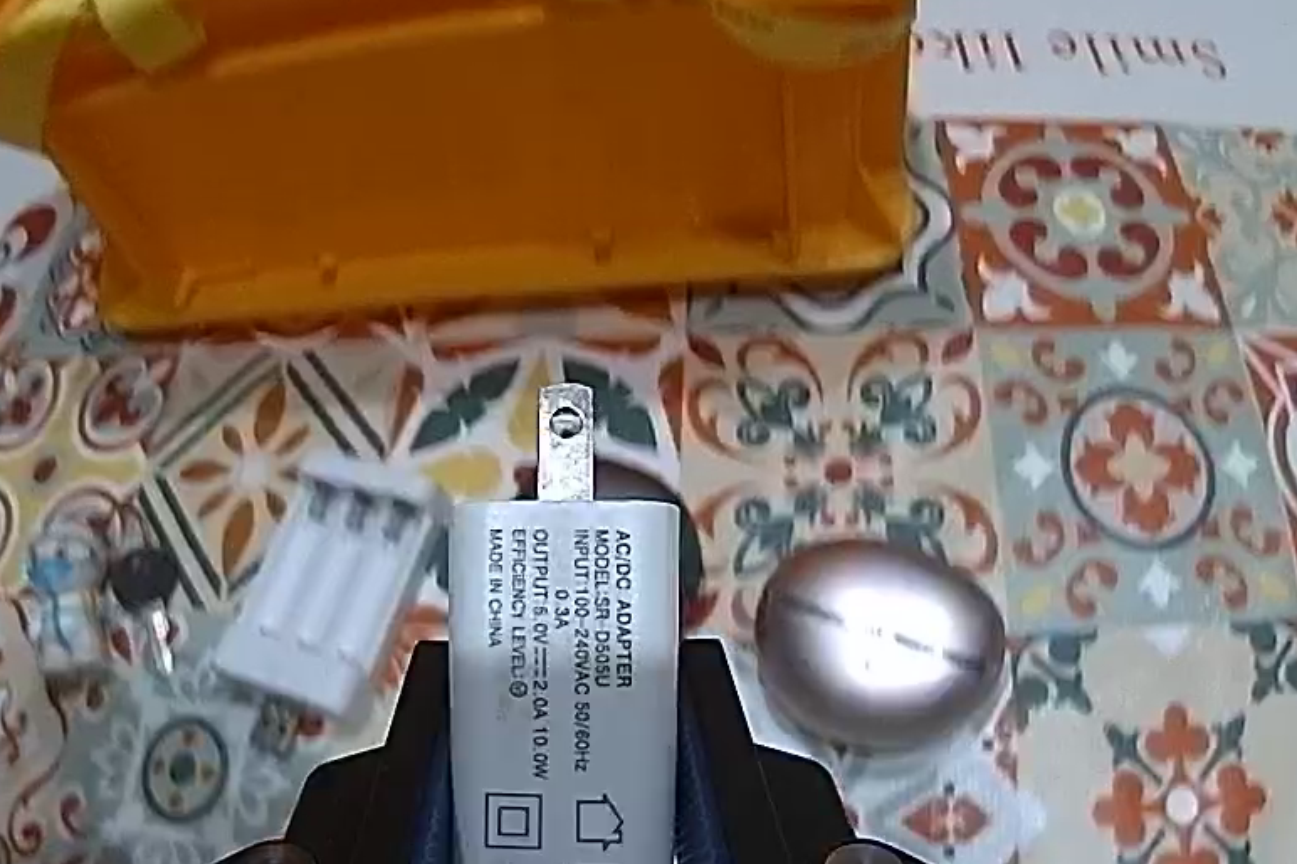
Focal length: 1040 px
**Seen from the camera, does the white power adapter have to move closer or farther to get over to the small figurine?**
Farther

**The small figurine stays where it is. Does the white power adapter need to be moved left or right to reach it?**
Left

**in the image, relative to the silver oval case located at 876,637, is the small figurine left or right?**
Left

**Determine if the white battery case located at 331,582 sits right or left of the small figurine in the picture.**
Right

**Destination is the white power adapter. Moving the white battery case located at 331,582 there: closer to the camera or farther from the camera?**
Closer

